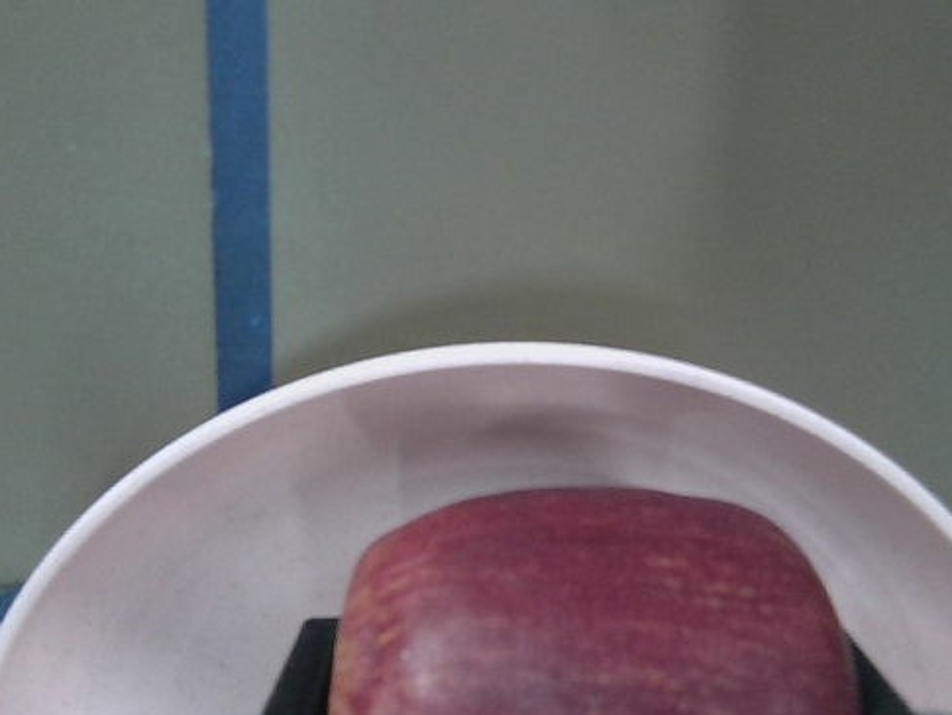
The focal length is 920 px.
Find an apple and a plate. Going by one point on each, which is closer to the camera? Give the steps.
Apple: at (595, 706), depth ≈ 10.9 cm
Plate: at (152, 627), depth ≈ 16.4 cm
Compare the depths: 10.9 < 16.4
Answer: apple
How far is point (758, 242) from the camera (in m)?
0.16
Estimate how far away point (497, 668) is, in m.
0.11
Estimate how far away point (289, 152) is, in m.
0.15
